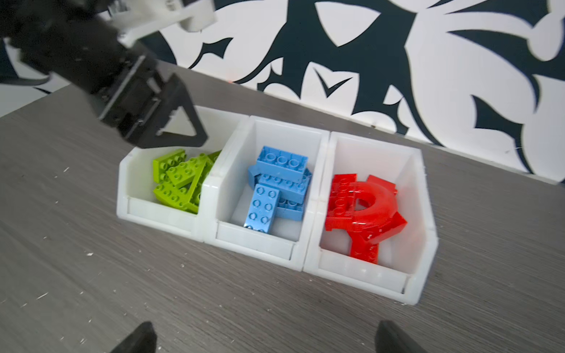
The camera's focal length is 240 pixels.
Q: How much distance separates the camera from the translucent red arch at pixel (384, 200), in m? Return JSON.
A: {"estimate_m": 0.299}
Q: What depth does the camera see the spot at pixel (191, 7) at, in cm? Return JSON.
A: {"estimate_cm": 22.5}
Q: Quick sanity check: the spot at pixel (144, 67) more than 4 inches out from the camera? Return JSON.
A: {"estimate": true}
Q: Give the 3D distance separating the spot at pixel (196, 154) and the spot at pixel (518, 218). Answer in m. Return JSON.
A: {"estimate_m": 0.514}
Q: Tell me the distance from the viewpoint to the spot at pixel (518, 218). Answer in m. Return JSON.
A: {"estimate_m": 0.381}
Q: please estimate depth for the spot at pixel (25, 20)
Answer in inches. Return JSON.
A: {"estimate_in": 6.1}
